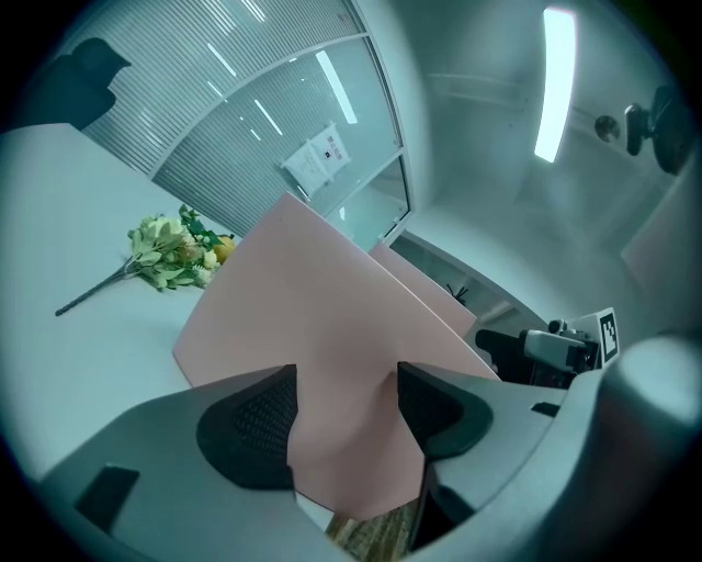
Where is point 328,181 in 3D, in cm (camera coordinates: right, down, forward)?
(-16.1, -81.3, 119.5)

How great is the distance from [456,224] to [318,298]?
2.62m

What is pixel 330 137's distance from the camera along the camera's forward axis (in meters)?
0.96

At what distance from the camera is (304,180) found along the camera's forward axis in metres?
1.06

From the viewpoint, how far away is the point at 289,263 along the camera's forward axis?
113 mm

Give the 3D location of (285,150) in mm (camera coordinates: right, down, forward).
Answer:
(-404, -853, 860)

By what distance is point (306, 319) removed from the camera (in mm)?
106

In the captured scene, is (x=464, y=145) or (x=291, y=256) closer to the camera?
(x=291, y=256)

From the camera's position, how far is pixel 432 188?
2.12 m

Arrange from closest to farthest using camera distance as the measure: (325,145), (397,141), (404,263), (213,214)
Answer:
(404,263) → (213,214) → (325,145) → (397,141)

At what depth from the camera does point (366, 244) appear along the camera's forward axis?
2212 millimetres

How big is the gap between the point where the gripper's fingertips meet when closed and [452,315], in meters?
0.23

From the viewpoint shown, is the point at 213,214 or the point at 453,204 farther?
the point at 453,204

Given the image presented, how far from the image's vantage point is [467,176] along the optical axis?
1.85m

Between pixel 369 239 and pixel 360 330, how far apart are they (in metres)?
2.23

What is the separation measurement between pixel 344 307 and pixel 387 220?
238.5 centimetres

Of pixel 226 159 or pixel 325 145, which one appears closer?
pixel 226 159

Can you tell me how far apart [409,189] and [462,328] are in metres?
2.14

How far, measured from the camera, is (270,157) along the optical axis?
0.83 meters

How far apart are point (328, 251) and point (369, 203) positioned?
2.11 m

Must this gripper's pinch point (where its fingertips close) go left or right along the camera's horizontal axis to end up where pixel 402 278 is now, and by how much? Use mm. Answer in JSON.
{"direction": "right", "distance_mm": 91}

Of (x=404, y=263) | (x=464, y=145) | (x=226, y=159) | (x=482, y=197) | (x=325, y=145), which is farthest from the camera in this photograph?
(x=482, y=197)

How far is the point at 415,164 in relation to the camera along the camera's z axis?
63.77 inches

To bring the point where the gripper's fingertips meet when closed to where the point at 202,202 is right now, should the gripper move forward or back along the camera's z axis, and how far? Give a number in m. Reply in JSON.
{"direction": "forward", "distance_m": 0.618}

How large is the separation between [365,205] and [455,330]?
200.9 centimetres

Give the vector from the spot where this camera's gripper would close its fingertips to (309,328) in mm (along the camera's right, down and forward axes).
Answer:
(-33, -24, -6)

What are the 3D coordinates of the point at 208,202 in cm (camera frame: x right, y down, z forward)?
(-83.3, -48.5, 75.7)
